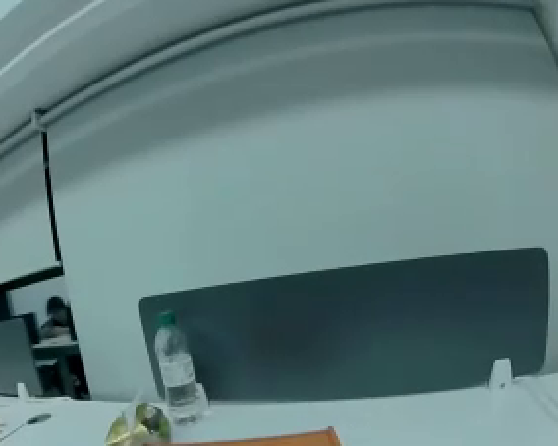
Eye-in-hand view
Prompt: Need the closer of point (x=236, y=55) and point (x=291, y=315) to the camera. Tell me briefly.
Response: Point (x=291, y=315) is in front.

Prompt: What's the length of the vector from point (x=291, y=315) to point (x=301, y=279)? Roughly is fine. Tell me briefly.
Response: I get 68 millimetres.

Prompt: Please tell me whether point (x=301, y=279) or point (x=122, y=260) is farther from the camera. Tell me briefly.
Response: Point (x=122, y=260) sits farther back.

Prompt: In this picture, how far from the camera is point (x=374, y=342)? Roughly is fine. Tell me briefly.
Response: It's roughly 517 millimetres from the lens.

